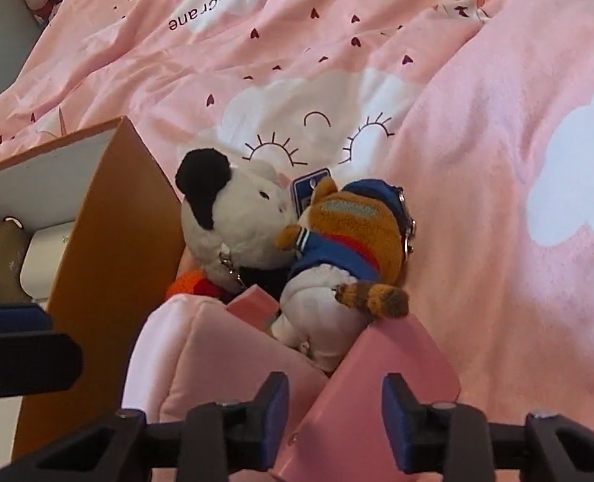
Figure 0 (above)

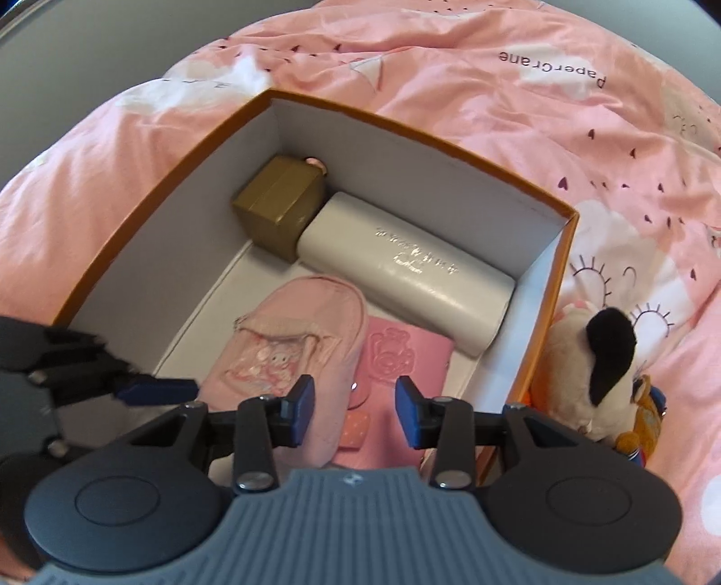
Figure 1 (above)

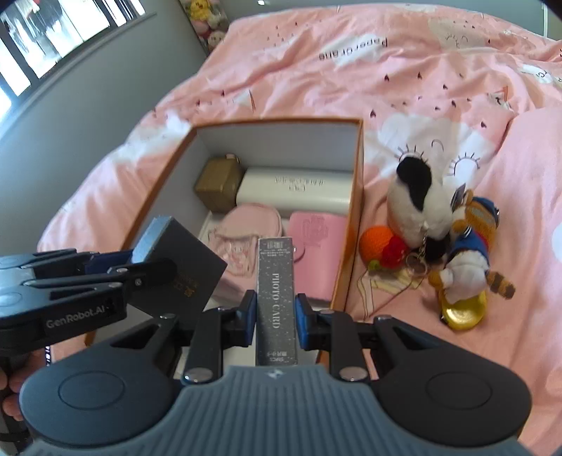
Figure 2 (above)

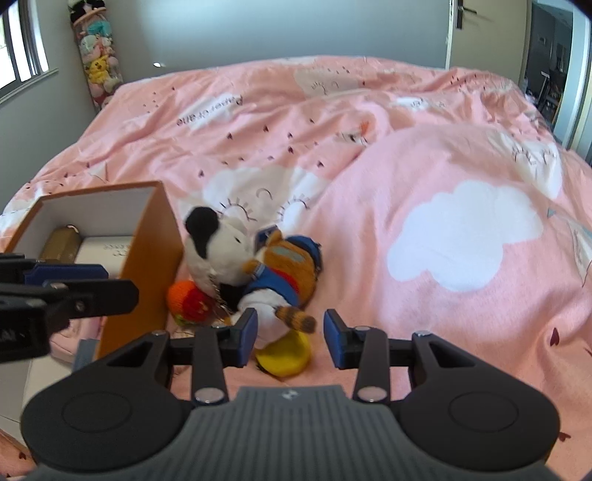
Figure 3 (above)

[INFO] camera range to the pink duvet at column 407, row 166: 289 millimeters
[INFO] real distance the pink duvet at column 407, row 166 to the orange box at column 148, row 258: 294 millimeters
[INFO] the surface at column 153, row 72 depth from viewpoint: 1522 millimeters
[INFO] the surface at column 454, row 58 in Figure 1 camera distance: 362 millimeters
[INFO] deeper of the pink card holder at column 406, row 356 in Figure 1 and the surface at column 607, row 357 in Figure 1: The pink card holder at column 406, row 356 in Figure 1
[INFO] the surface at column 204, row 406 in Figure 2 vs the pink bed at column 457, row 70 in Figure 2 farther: The pink bed at column 457, row 70 in Figure 2
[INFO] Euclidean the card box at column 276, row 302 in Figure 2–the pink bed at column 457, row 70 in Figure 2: 562 millimeters
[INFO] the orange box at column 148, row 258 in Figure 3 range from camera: 245 millimeters
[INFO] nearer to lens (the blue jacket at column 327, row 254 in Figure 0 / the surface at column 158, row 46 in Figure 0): The blue jacket at column 327, row 254 in Figure 0
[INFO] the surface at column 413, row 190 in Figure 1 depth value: 212 millimeters
